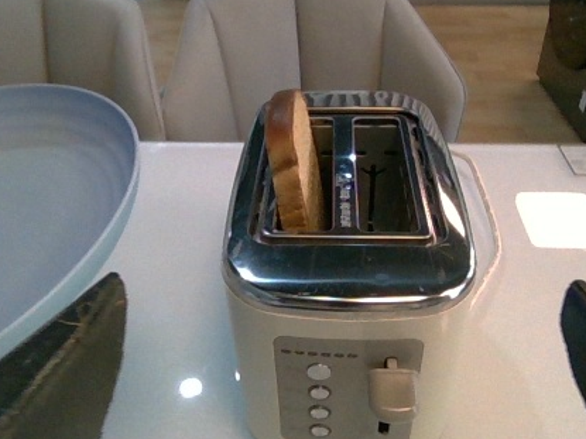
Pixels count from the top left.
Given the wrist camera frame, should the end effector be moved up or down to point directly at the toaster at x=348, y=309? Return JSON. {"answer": "down"}
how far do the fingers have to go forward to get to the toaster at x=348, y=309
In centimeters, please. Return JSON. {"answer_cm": 14.9}
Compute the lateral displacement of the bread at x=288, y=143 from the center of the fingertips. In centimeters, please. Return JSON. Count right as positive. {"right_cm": -1.4}
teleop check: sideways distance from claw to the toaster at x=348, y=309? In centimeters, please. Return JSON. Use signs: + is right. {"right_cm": 1.9}
